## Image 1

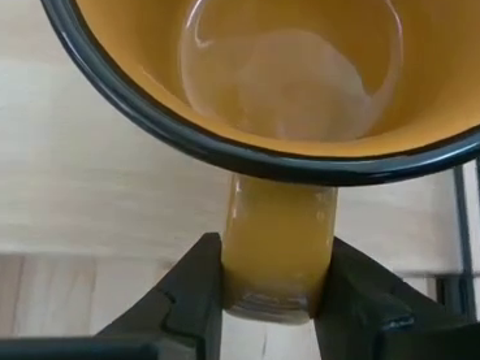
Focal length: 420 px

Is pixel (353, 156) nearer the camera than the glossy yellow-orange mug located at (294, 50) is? Yes.
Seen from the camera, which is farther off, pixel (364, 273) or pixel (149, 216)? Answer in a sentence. Comparing pixel (364, 273) with pixel (149, 216), the object at greater depth is pixel (149, 216).
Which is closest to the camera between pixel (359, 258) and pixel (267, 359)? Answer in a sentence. Of pixel (359, 258) and pixel (267, 359), the camera is closer to pixel (359, 258).
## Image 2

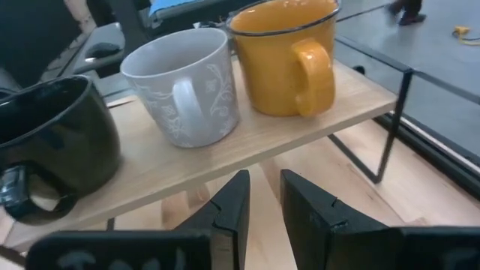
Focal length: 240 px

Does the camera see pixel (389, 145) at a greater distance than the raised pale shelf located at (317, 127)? Yes.
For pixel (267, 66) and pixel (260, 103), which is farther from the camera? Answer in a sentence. Of pixel (267, 66) and pixel (260, 103), the one sitting further away is pixel (260, 103).
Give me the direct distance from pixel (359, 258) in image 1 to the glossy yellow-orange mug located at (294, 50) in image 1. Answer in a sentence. The glossy yellow-orange mug located at (294, 50) in image 1 lies at a distance from pixel (359, 258) in image 1 of about 2.3 inches.
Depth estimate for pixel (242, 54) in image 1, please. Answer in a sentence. Pixel (242, 54) in image 1 appears at a camera distance of 4.6 inches.
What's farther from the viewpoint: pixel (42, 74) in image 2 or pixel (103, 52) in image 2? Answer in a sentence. Given pixel (42, 74) in image 2 and pixel (103, 52) in image 2, the farther one from the lens is pixel (42, 74) in image 2.
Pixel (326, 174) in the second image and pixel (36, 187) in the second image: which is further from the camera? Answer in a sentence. For pixel (326, 174) in the second image versus pixel (36, 187) in the second image, the deeper object is pixel (326, 174) in the second image.
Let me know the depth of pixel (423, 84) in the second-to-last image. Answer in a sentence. The scene depth at pixel (423, 84) in the second-to-last image is 4.2 inches.
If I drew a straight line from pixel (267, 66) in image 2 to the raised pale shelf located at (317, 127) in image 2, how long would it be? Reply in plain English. Straight-line distance, pixel (267, 66) in image 2 to the raised pale shelf located at (317, 127) in image 2: 3.0 inches.
